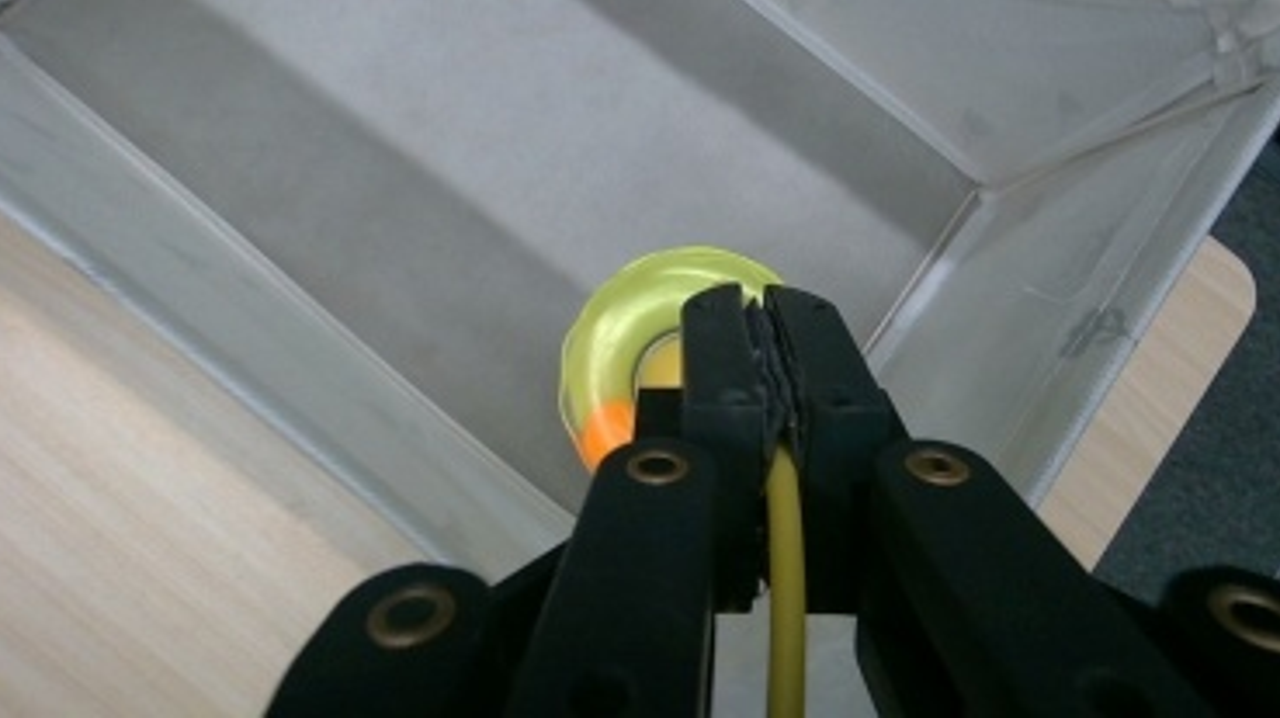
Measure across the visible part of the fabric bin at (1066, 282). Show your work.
Physical size: about 29.5 cm
Edge pixels: (46, 234), (1205, 234)
Size in pixels = 1205 - 46 = 1159 px
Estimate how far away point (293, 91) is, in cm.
38.0
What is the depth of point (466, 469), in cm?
33.5
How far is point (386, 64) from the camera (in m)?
0.386
